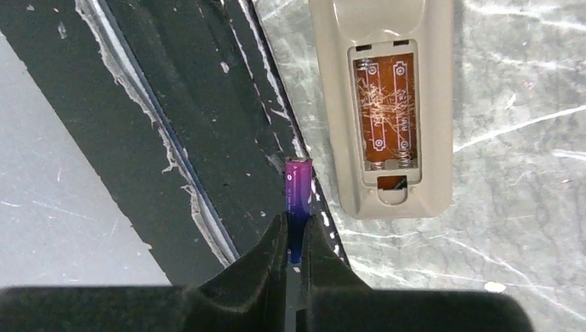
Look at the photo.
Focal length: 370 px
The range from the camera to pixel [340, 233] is 19.5cm.
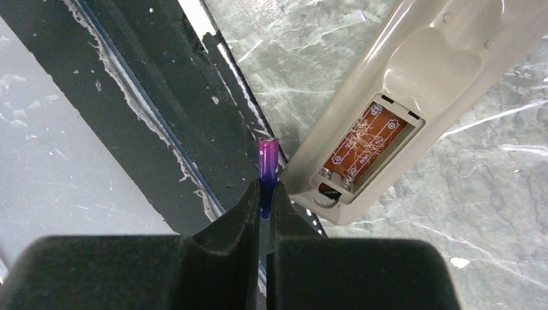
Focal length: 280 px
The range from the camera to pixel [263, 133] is 16.1cm.
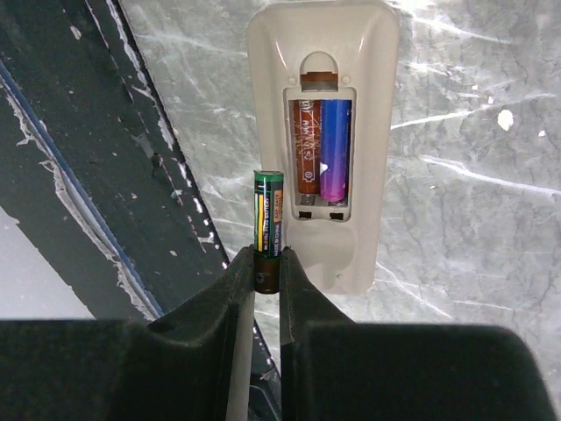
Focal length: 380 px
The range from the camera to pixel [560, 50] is 12.4cm.
